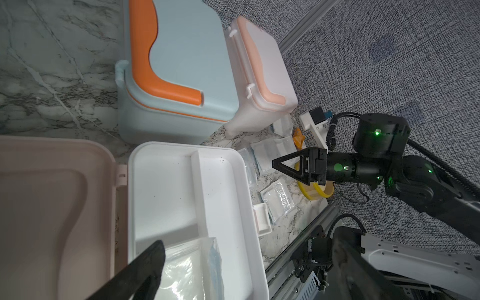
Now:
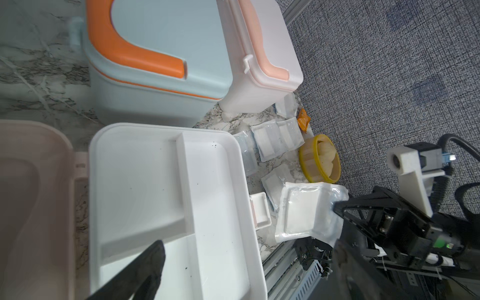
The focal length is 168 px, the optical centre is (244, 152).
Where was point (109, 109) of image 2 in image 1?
[136, 129]
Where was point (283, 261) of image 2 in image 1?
[281, 272]
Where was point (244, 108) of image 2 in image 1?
[245, 127]
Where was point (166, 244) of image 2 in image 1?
[181, 244]
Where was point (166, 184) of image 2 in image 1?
[183, 193]
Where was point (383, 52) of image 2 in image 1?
[367, 80]
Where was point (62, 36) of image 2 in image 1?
[94, 66]
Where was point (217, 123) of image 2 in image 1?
[221, 140]
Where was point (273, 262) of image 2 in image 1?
[272, 273]
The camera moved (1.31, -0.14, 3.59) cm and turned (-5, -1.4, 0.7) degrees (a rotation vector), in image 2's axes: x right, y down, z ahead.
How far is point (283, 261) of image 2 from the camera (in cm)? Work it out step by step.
In image 1: (281, 272)
Lens distortion: small, but non-square pixels can throw off triangulation
Depth by eye ≈ 39.7 cm
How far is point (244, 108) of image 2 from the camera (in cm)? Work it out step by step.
In image 1: (245, 127)
Lens distortion: small
Corrected for the turn = (245, 127) rotated by (5, 1.4, -0.7) degrees = (249, 112)
Disparity in x = 249 − 244 = 5 px, too small to triangulate
Depth by eye ≈ 41.6 cm
